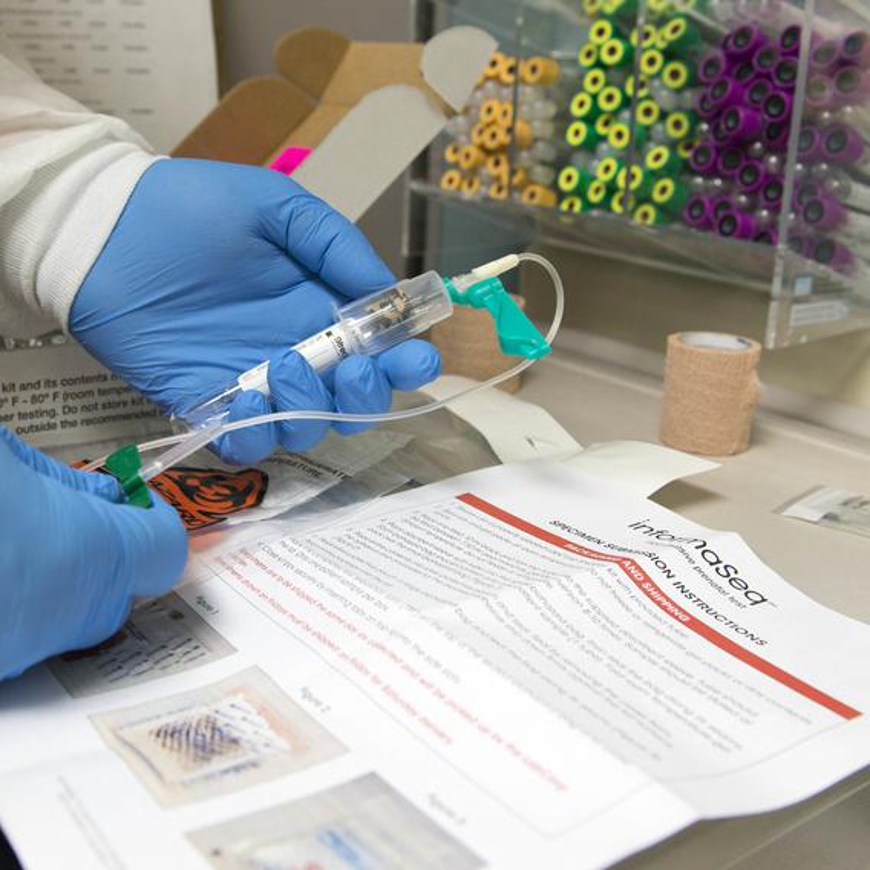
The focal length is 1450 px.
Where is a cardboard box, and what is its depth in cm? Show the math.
Position in the image: (345, 111)
Edge pixels: (173, 153), (489, 58)
Size in the image = sqrt((489 - 173)**2 + (153 - 58)**2) = 330 px
True size ~ 16.1 cm
Depth = focal length * true size / size in the image = 1450 * 16.1 / 330 = 70.7 cm
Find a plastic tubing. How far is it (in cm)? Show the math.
Position in the image: (225, 428)
Edge pixels: (83, 469), (561, 322)
Size in the image = sqrt((561 - 83)**2 + (469 - 322)**2) = 500 px
True size ~ 19.5 cm
Depth = focal length * true size / size in the image = 1450 * 19.5 / 500 = 56.5 cm
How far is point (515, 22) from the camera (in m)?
0.767
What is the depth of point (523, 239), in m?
0.834
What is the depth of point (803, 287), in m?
0.665
